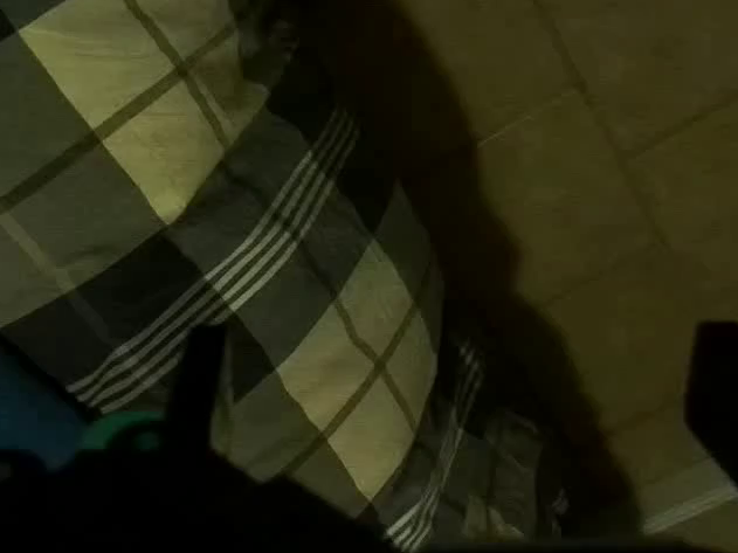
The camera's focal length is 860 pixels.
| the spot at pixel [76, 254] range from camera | 0.542 meters |
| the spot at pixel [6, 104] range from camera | 0.502 meters |
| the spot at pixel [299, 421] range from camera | 0.642 meters |
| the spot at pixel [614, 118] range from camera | 1.165 meters |
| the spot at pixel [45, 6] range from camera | 0.505 meters |
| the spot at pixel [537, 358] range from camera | 1.361 meters |
